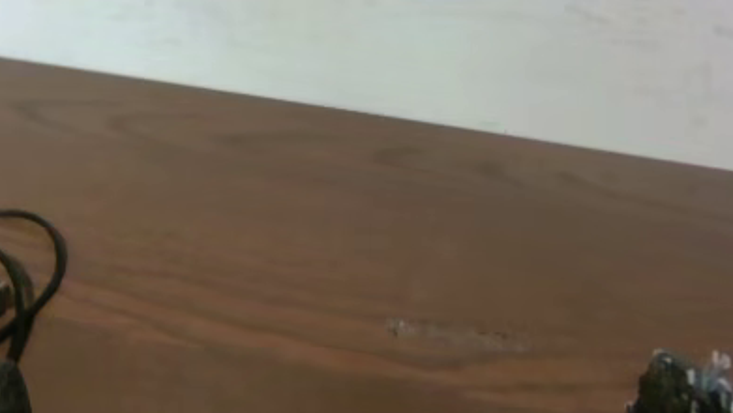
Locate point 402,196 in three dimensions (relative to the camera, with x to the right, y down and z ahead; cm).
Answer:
(2.7, -0.8, 48.8)

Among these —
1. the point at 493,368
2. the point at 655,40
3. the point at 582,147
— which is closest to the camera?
the point at 493,368

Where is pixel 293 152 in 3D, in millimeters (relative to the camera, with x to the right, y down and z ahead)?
(-64, -46, 525)

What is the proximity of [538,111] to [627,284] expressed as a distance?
9.16 inches

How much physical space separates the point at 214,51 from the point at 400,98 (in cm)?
19.2

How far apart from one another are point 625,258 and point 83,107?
475 millimetres

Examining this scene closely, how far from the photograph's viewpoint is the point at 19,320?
12.24 inches

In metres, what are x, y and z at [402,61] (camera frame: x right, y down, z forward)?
(0.033, -0.141, 0.593)

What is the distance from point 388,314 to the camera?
36.7cm

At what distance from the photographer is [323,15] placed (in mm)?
575

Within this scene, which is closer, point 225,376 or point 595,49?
point 225,376

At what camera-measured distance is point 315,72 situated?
603mm

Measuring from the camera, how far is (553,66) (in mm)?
587

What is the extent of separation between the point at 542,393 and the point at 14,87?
53.0 cm

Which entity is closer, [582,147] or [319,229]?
[319,229]

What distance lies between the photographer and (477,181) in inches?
20.81

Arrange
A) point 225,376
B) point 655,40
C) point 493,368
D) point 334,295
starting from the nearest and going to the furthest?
point 225,376
point 493,368
point 334,295
point 655,40

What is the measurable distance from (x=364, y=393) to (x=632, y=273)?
0.771ft

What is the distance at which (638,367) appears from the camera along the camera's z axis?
0.36 meters

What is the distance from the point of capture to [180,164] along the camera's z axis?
1.578 ft

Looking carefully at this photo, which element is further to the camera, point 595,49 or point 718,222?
point 595,49

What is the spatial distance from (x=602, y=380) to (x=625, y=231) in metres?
0.18

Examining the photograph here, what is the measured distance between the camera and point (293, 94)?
2.025ft
